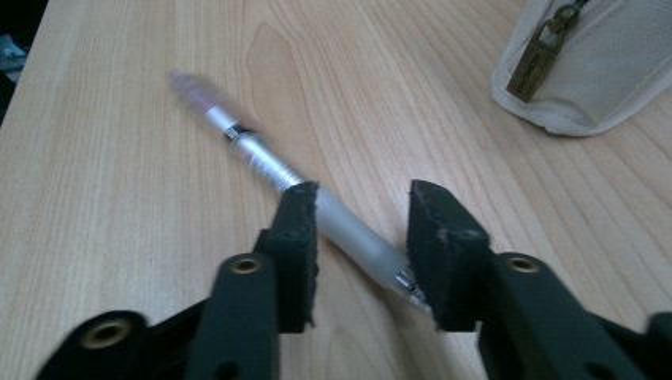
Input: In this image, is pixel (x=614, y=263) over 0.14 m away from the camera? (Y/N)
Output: N.
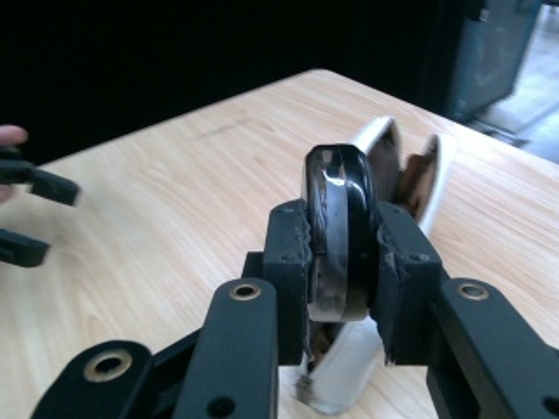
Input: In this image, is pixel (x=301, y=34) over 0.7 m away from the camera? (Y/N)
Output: Y.
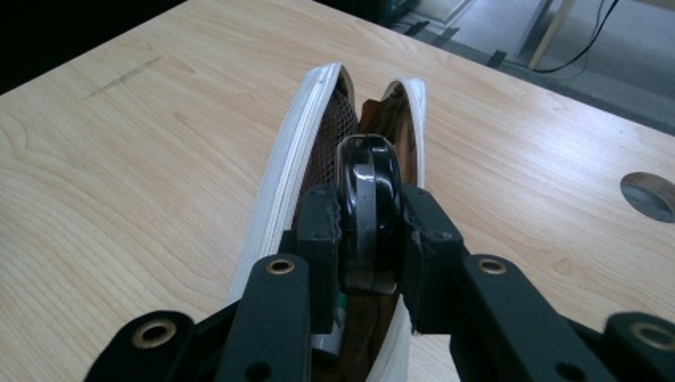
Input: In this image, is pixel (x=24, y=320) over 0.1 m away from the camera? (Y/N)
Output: Y.
